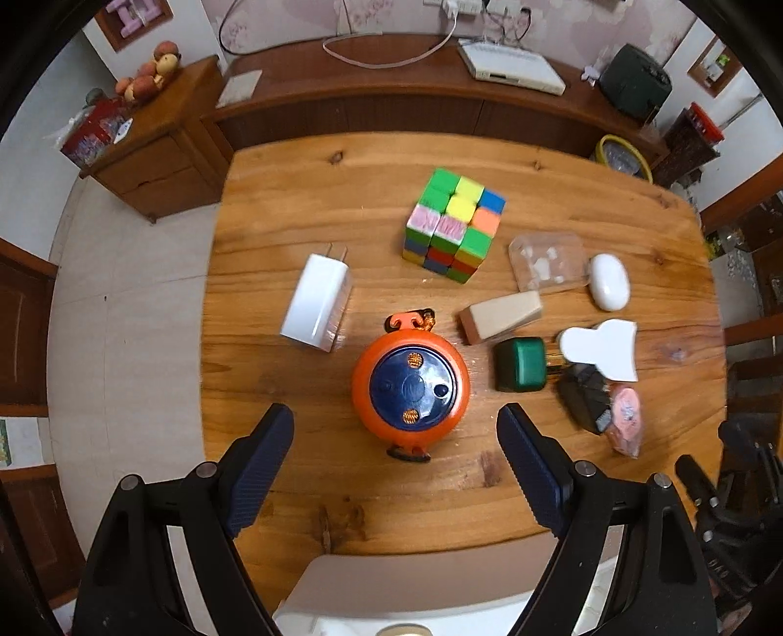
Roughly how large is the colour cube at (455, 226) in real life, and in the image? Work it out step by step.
Real span ≈ 5.3 cm
Edges: (413, 209), (491, 242)
Apparent span = √((491 − 413)² + (242 − 209)²) = 85 px
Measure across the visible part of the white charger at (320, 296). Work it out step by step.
Real span ≈ 5.5 cm
Edges: (304, 343), (334, 258)
Apparent span = √((334 − 304)² + (343 − 258)²) = 90 px
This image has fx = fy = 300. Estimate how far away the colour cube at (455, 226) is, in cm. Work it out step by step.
Depth = focal length × real span ÷ apparent span = 300 × 5.3 ÷ 85 = 18.7 cm
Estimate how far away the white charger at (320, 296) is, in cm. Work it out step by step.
Depth = focal length × real span ÷ apparent span = 300 × 5.5 ÷ 90 = 18.3 cm
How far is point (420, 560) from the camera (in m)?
0.177
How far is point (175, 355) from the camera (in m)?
0.849
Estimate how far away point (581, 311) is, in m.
0.229
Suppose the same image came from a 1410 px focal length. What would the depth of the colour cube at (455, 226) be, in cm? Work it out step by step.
Depth = focal length × real span ÷ apparent span = 1410 × 5.3 ÷ 85 = 87.9 cm
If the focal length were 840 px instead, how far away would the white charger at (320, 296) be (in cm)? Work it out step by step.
Depth = focal length × real span ÷ apparent span = 840 × 5.5 ÷ 90 = 51.3 cm
